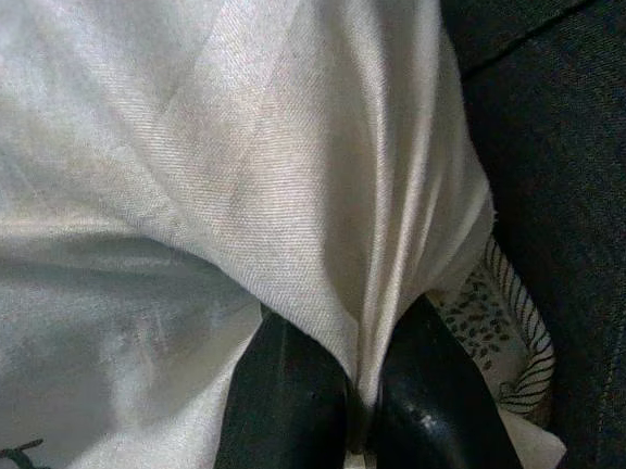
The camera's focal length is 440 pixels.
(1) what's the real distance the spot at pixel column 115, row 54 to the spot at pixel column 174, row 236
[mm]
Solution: ~31 mm
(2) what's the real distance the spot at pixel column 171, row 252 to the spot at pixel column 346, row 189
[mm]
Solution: ~39 mm
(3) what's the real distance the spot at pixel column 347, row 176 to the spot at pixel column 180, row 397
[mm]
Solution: ~70 mm
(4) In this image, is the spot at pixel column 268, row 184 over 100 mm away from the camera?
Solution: No
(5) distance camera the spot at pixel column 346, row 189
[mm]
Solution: ~67 mm
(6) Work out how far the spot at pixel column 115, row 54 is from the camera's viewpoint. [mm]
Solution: ~72 mm
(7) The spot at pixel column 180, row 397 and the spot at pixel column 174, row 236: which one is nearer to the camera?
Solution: The spot at pixel column 174, row 236
